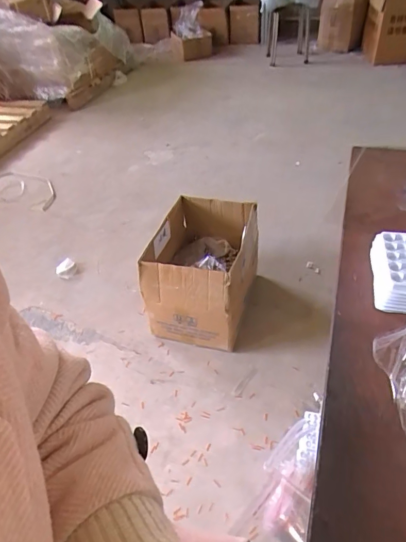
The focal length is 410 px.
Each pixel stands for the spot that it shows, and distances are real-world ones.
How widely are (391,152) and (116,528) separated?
0.700m

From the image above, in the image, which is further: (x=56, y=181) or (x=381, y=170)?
(x=56, y=181)

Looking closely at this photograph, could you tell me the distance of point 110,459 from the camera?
296 mm

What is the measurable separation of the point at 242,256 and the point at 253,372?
0.344 meters

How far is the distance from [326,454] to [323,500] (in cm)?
3.7

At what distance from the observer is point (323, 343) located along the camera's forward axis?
1.328m

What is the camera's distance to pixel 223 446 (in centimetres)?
106.6

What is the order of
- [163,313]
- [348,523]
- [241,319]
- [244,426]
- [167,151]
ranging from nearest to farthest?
[348,523]
[244,426]
[163,313]
[241,319]
[167,151]

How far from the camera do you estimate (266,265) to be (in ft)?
5.207

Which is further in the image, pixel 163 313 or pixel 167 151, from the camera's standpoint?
pixel 167 151

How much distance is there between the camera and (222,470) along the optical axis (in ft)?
3.347

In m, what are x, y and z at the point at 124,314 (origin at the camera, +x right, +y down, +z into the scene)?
(-0.276, 0.154, 1.440)

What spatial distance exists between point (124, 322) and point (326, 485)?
1155 mm

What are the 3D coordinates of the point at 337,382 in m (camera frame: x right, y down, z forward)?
(0.125, 0.104, 0.381)

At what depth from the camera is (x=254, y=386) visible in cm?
117.7

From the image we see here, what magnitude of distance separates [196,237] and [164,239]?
0.207m

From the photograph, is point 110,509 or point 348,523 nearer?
point 110,509

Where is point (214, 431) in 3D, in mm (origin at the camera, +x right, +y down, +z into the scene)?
(31, 429, 1096)

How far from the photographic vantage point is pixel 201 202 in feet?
4.571

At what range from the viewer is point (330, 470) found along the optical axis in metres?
0.324

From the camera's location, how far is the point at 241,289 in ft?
4.059

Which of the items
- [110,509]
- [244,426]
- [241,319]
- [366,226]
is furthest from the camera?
[241,319]

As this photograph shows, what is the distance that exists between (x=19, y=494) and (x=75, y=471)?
0.079 meters
